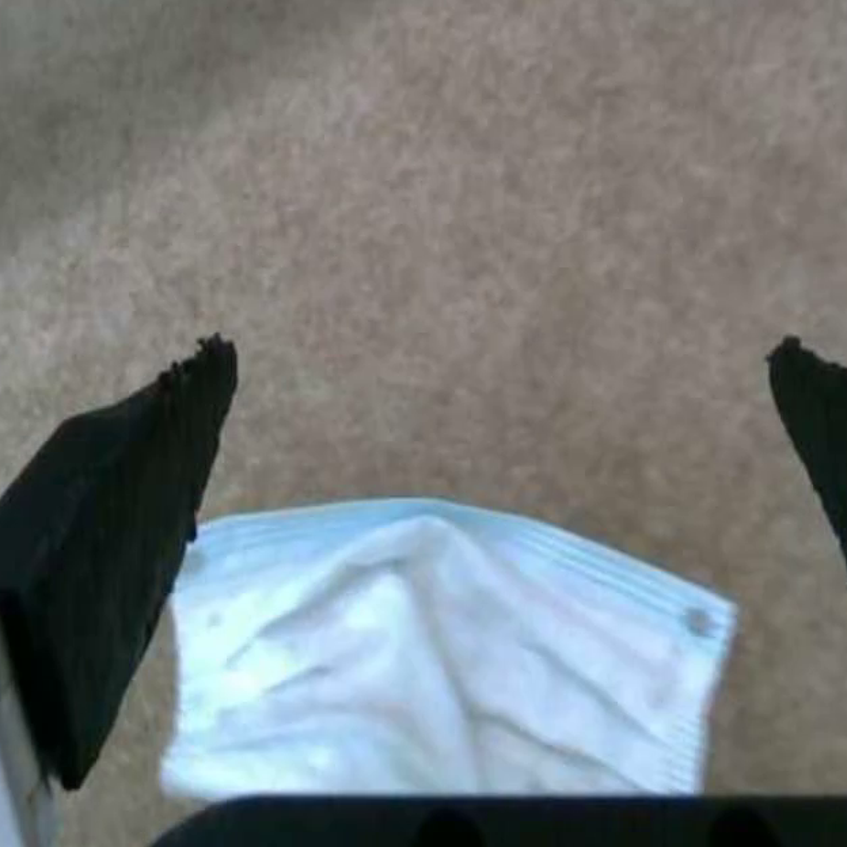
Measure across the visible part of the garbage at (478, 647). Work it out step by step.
Physical span ~ 16.9 cm
Edge pixels: (176, 652), (731, 643)
Apparent span = sqrt((731 - 176)**2 + (652 - 643)**2) = 555 px
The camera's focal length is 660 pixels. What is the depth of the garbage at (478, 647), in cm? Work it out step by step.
Distance from the camera = focal length * physical span / apparent span = 660 * 16.9 / 555 = 20.1 cm
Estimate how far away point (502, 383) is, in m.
0.237
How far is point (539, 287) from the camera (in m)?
0.253
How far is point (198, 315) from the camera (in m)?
0.261
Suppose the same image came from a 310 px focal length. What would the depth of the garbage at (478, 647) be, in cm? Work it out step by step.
Distance from the camera = focal length * physical span / apparent span = 310 * 16.9 / 555 = 9.4 cm
